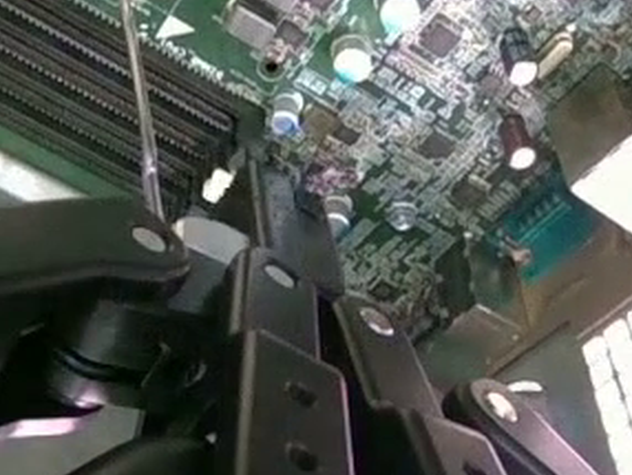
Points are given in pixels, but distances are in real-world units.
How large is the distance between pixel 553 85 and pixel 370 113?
0.04 meters

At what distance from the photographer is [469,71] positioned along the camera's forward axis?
200mm

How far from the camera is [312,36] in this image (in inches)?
7.64

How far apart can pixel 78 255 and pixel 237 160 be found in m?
0.10

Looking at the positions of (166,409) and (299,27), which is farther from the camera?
(299,27)

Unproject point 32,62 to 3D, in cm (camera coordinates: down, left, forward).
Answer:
(-4.0, 6.5, 19.6)

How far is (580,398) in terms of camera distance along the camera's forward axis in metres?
0.19

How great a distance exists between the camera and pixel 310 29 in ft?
0.63

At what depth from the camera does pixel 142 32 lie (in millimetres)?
193

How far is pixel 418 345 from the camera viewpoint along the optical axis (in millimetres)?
249

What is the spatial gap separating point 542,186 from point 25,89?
12.5cm

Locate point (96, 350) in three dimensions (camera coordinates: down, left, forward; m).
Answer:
(0.014, 0.027, 0.105)

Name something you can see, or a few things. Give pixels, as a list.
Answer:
- thin wire locking lever (138,76)

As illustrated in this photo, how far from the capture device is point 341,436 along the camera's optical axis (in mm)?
89

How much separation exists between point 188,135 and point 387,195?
0.170 feet

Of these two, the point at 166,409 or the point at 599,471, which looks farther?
the point at 599,471

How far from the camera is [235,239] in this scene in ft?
0.44

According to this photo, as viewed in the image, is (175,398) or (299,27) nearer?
(175,398)
